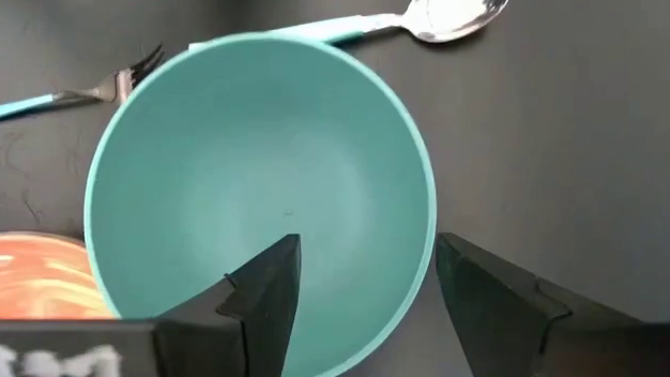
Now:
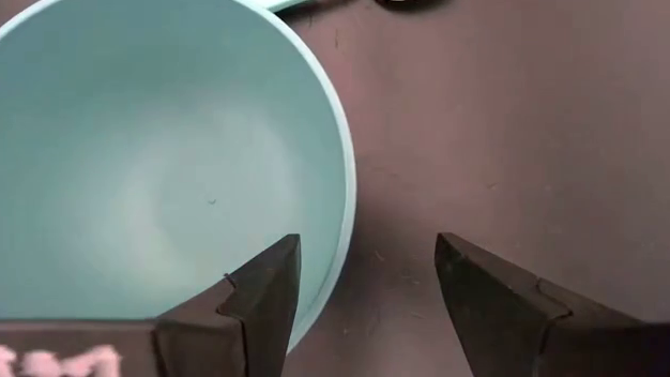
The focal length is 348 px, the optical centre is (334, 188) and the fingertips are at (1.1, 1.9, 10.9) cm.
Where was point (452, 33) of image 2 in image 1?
[480, 67]
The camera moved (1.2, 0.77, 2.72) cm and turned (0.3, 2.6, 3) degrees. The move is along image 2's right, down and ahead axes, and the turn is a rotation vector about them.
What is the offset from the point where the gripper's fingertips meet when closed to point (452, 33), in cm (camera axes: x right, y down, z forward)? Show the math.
In image 1: (480, 67)
Lens distortion: small
Corrected for the turn = (480, 67) rotated by (-0.3, -2.6, -3) degrees = (455, 64)
Disparity in y = 64 - 33 = 31 px
Pixels from centre = 64 - 188 = -124 px
Depth = (focal length * move down - pixels from centre * move ahead) / disparity = (348 * 0.77 - (-124) * 2.72) / 31 = (267.96 - (-337.28)) / 31 = 605.24 / 31 = 19.5 cm
Right of the camera = (x - centre x) * depth / focal length = (452 - 334) * 19.5 / 348 = 6.6 cm
Down from the camera = (y - centre y) * depth / focal length = (33 - 188) * 19.5 / 348 = -8.7 cm
From the fingertips = (right, down, depth) - fingertips = (6.6, -8.7, 19.5) - (1.1, 1.9, 10.9) = (5.5, -10.6, 8.6) cm
Between the fingers? no
